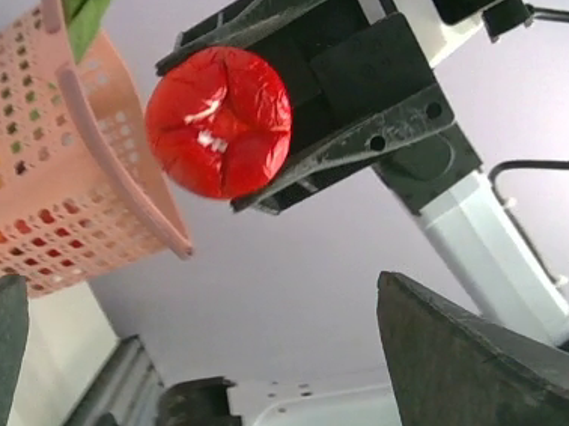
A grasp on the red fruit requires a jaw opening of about 6 cm.
